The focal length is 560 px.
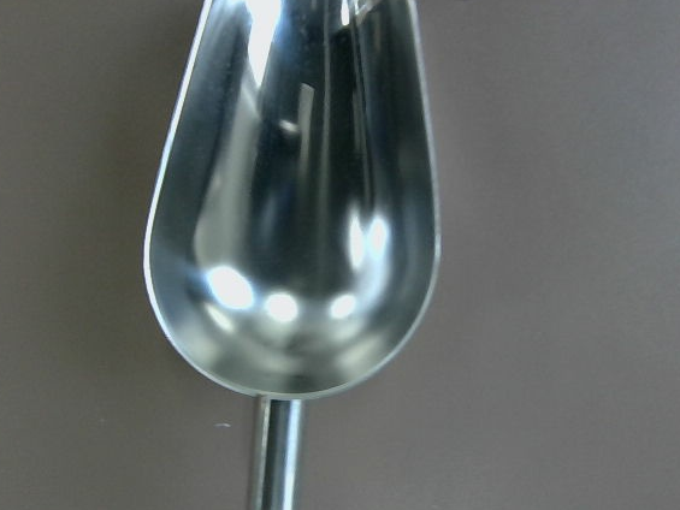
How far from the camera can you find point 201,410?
23.9cm

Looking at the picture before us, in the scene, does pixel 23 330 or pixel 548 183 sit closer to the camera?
pixel 548 183

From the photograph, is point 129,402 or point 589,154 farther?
point 129,402

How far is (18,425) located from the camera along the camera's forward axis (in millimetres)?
245

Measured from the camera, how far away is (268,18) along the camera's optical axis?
0.198 metres

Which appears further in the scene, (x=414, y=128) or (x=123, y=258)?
(x=123, y=258)

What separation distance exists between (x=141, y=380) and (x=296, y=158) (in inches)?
4.66

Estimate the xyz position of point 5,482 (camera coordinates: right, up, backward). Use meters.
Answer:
(-0.152, -0.104, -0.250)

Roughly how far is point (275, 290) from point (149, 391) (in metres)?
0.078

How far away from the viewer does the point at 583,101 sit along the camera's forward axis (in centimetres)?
20.9

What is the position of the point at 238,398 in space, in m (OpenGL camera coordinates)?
(-0.043, -0.061, -0.237)

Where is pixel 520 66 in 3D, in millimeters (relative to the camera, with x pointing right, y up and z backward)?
(67, 70, -209)

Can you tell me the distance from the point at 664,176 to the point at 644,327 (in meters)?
0.060

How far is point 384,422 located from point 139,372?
0.107 m

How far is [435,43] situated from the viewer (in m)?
0.209

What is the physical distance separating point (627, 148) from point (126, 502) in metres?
0.257

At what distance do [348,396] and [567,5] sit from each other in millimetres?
173

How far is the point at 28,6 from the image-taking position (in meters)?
0.214

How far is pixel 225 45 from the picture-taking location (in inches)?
7.91

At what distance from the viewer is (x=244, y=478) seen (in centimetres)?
24.3

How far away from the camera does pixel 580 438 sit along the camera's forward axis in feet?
0.761
